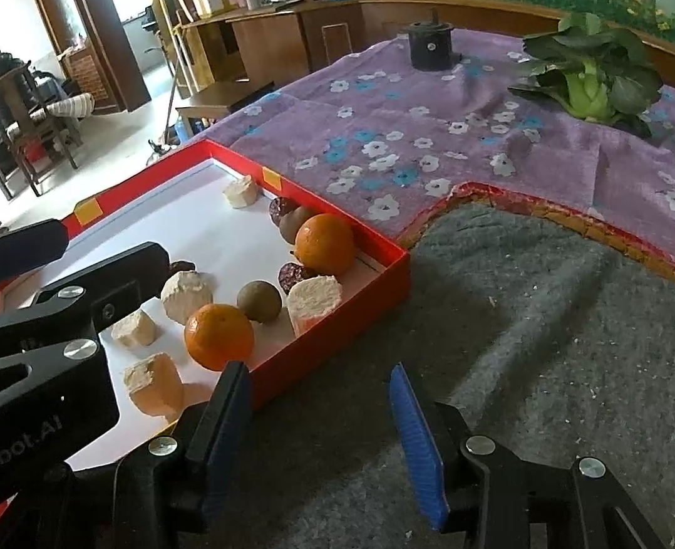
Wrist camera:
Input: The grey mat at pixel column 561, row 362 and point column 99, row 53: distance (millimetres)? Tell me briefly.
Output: approx 4005 mm
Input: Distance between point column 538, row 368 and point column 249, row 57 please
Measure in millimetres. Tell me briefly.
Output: Just about 1791 mm.
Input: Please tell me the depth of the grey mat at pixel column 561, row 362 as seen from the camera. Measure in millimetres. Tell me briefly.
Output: It's about 166 mm away.
